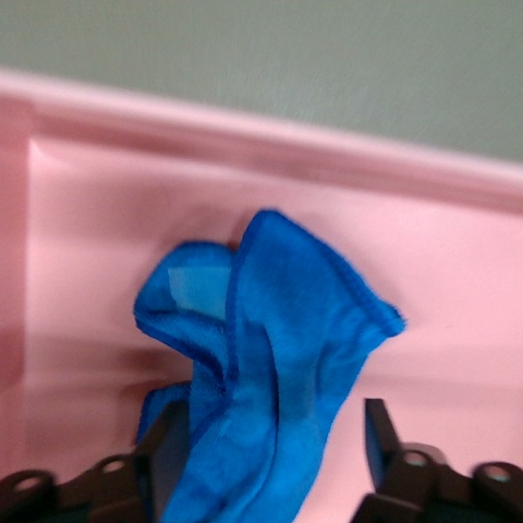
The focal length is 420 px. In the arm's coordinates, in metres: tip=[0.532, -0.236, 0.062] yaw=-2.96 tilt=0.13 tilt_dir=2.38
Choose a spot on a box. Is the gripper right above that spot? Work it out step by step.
Box: at (512, 266)
Spot straight below the gripper: (273, 375)
Offset right in the image ≈ 0.130 m
Offset up in the image ≈ 0.041 m
Image right, in the arm's axes = (cos(yaw), sin(yaw)) = (cos(-2.96), sin(-2.96)) = (-0.984, -0.181)
Image up, in the arm's axes = (-sin(yaw), cos(yaw)) = (0.181, -0.984)
Move = offset right × image right + offset up × image up = 0.130 × (-0.984, -0.181) + 0.041 × (0.181, -0.984) = (-0.120, -0.064) m
Goal = tip + move = (0.532, -0.236) + (-0.120, -0.064) = (0.412, -0.300) m
Distance to move = √((-0.120)² + (-0.064)²) = 0.136 m
Lined up (within 0.02 m)? 0.136 ≥ 0.02, so no
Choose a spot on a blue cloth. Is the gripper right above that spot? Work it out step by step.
Blue cloth: at (277, 321)
Spot straight below the gripper: (273, 375)
Offset right in the image ≈ 0.003 m
Offset up in the image ≈ 0.025 m
Image right, in the arm's axes = (cos(yaw), sin(yaw)) = (cos(-2.96), sin(-2.96)) = (-0.984, -0.181)
Image up, in the arm's axes = (-sin(yaw), cos(yaw)) = (0.181, -0.984)
Move = offset right × image right + offset up × image up = 0.003 × (-0.984, -0.181) + 0.025 × (0.181, -0.984) = (0.002, -0.025) m
Goal = tip + move = (0.532, -0.236) + (0.002, -0.025) = (0.534, -0.261) m
Distance to move = √(0.002² + (-0.025)²) = 0.025 m
Lined up (within 0.02 m)? 0.025 ≥ 0.02, so no
